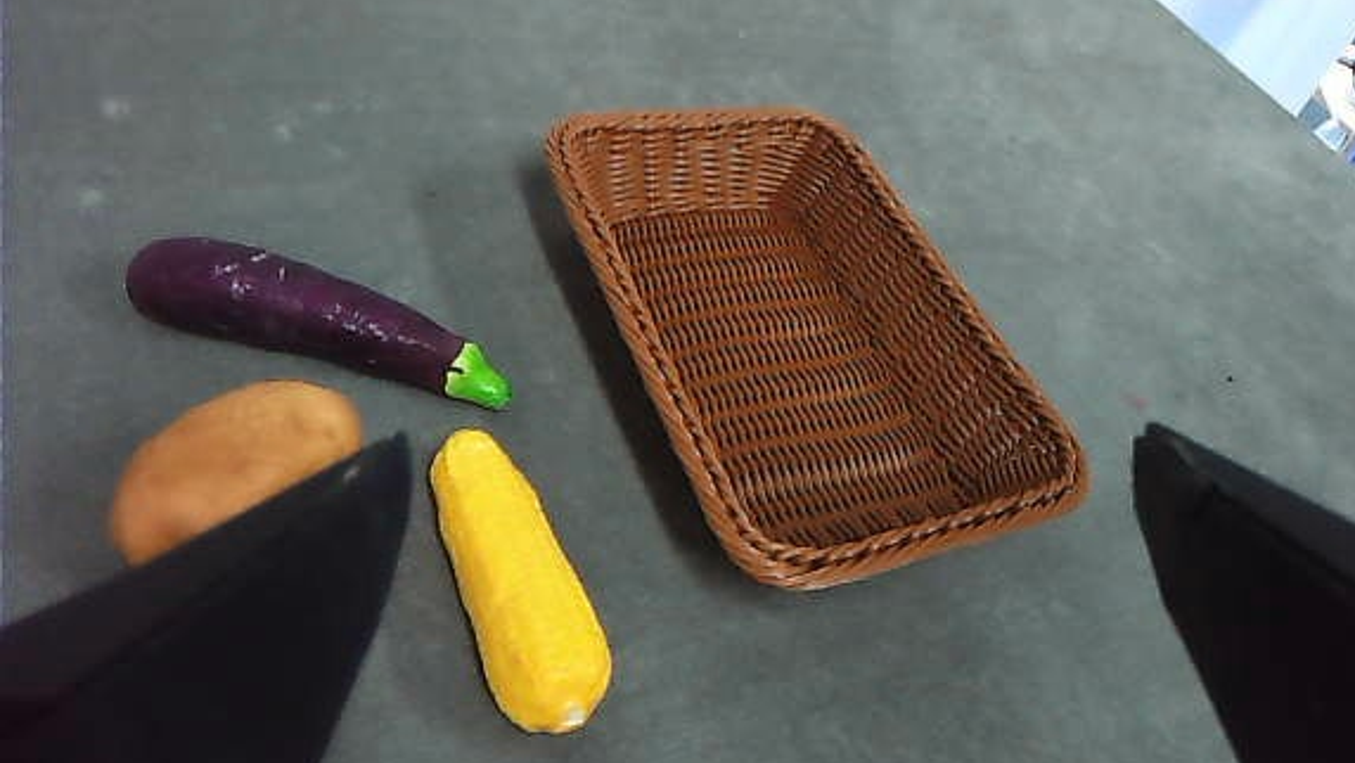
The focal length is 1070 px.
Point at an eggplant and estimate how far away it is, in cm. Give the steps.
Pixel: (299, 309)
Endpoints: (312, 359), (334, 274)
Size in the image = √((334 − 312)² + (359 − 274)²) = 88 px
Physical size ≈ 3.9 cm
Depth = focal length × physical size ÷ size in the image = 1070 × 3.9 ÷ 88 = 47.4 cm
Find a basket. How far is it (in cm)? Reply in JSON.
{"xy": [808, 328], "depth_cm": 60.4}
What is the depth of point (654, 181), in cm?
62.5
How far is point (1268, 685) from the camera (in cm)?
10.4
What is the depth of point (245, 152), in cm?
58.0
